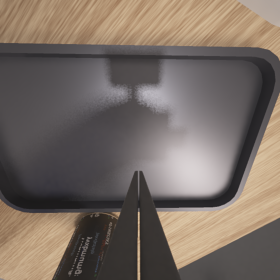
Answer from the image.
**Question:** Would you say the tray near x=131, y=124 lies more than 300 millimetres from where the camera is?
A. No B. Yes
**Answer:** A.

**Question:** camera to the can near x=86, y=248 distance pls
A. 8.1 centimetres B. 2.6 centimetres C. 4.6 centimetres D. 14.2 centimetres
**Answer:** D.

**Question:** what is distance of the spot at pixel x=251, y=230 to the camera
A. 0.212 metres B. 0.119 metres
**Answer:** A.

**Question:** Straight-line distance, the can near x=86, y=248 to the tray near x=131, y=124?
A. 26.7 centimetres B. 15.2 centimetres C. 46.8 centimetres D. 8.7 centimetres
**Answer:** B.

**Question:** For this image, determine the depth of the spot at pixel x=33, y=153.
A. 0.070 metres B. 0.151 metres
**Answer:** B.

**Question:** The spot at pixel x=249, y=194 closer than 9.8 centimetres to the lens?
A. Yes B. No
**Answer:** B.

